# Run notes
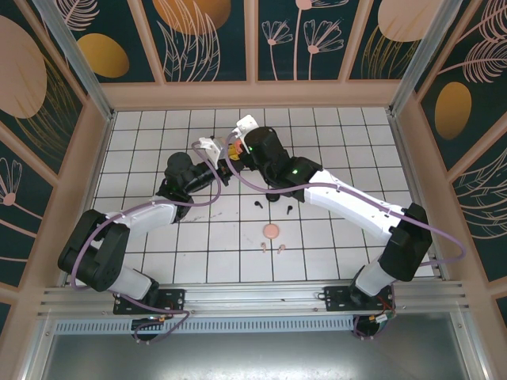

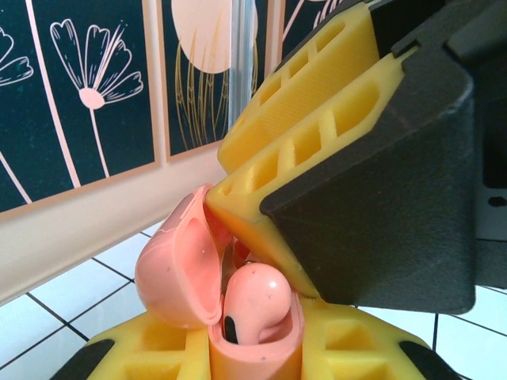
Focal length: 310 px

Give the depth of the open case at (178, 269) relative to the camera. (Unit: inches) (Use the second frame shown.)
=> Roughly 3 in.
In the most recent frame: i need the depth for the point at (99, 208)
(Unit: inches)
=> Roughly 21 in.
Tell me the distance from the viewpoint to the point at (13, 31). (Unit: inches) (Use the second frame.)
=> Roughly 15 in.
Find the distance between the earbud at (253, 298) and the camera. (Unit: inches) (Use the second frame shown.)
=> Roughly 3 in.
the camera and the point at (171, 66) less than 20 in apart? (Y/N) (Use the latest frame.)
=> N.
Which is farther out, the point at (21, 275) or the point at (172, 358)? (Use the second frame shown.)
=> The point at (21, 275).
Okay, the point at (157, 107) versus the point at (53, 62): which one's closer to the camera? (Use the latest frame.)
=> The point at (53, 62).
